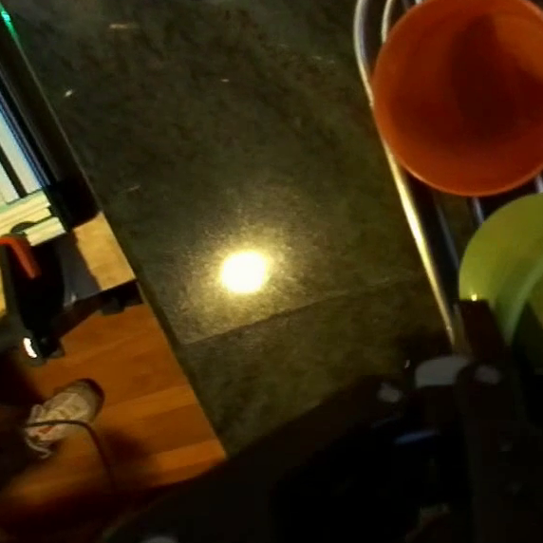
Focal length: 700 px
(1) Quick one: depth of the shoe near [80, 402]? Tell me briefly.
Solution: I'd say 1.659 meters.
